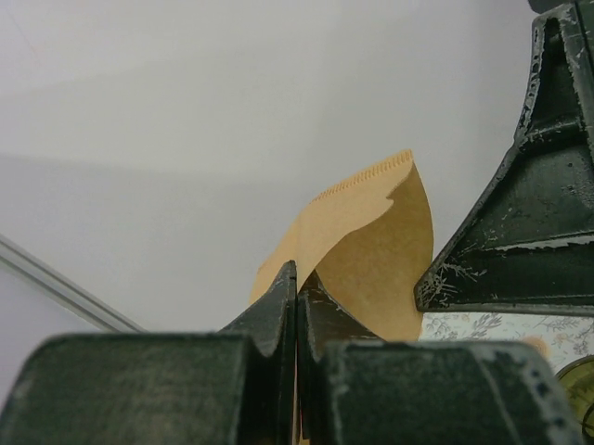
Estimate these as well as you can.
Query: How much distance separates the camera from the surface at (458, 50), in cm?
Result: 60 cm
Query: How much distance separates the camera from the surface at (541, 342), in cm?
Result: 53 cm
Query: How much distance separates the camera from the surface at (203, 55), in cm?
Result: 55 cm
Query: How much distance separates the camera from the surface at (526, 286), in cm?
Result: 13 cm
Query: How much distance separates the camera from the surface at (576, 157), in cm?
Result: 12 cm
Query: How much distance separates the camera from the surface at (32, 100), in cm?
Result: 54 cm
